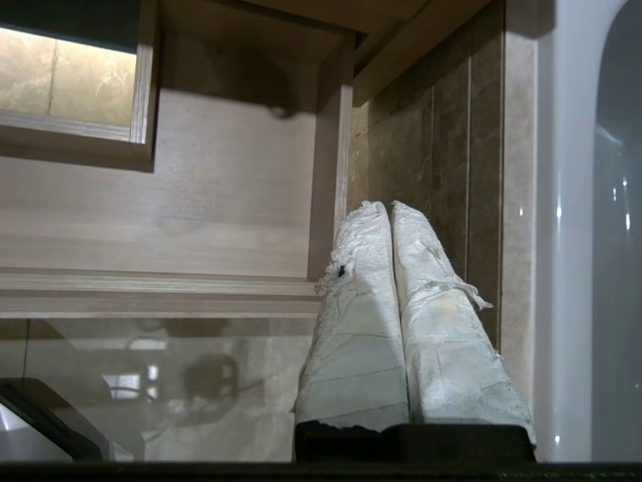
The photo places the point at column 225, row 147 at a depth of 0.699 m.
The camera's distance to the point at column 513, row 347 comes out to 0.474 m.
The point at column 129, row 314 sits 0.460 m from the camera.
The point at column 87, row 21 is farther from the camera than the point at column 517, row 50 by 0.183 m.
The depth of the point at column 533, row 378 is 0.469 m.
